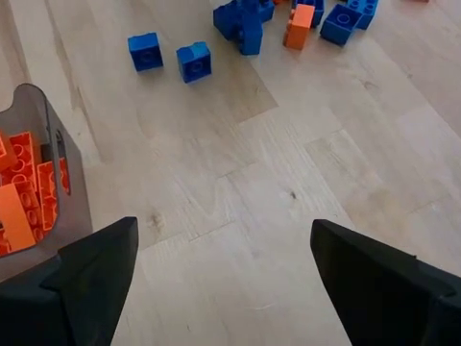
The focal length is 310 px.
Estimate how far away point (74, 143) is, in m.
0.308
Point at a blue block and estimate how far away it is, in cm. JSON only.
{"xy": [192, 54], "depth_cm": 31.6}
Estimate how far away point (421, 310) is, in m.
0.063
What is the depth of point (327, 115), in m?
0.319
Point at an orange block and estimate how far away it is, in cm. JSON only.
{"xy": [301, 14], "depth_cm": 33.0}
